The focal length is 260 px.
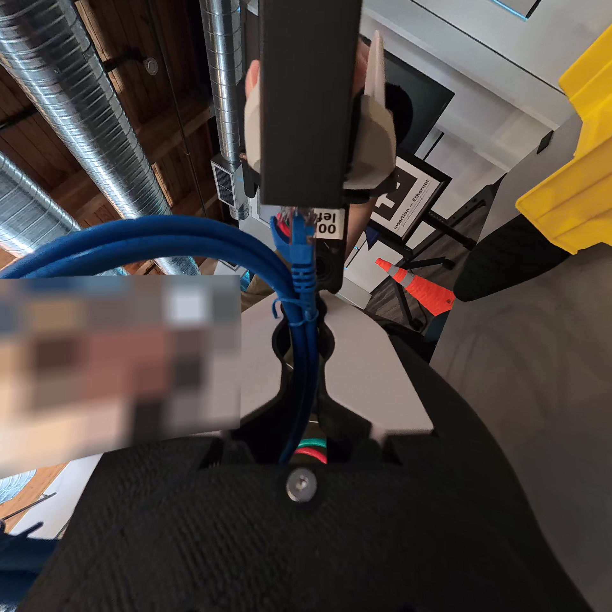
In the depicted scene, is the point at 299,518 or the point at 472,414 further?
the point at 472,414

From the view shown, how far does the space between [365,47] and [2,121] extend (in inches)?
118.84

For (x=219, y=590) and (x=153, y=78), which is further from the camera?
(x=153, y=78)

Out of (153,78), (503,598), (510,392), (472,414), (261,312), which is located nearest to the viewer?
(503,598)

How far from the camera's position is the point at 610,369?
0.178m

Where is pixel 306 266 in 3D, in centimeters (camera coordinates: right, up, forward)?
(0.0, 1.4, 9.5)

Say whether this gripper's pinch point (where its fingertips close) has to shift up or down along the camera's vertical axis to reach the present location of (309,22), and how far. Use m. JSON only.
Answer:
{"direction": "up", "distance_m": 0.071}

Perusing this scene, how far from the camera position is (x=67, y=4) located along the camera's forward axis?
1265mm

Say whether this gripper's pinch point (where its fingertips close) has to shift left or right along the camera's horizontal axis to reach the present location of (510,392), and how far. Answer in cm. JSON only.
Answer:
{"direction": "right", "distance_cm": 19.1}

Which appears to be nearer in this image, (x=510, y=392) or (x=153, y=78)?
(x=510, y=392)

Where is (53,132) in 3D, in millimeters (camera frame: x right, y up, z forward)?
(-2138, 1467, 2170)

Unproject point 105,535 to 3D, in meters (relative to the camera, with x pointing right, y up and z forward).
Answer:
(-0.036, -0.041, 0.046)

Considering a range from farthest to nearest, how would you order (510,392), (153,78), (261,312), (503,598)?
1. (153,78)
2. (510,392)
3. (261,312)
4. (503,598)

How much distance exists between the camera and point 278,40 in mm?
72

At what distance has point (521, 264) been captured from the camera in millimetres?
307

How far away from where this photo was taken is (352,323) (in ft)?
0.335

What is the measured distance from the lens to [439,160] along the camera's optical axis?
98.45 inches

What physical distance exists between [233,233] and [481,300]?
1.277 feet

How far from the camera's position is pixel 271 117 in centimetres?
7.7

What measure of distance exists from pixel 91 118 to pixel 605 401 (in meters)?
2.475

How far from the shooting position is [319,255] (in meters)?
0.230

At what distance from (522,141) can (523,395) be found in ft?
8.855

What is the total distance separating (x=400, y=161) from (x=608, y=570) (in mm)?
921

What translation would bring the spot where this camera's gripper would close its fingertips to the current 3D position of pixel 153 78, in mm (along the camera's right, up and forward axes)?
(-1527, 2268, 2423)

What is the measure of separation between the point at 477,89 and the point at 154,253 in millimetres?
2835

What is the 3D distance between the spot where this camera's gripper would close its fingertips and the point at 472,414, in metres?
0.096

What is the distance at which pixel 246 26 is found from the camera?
2377 millimetres
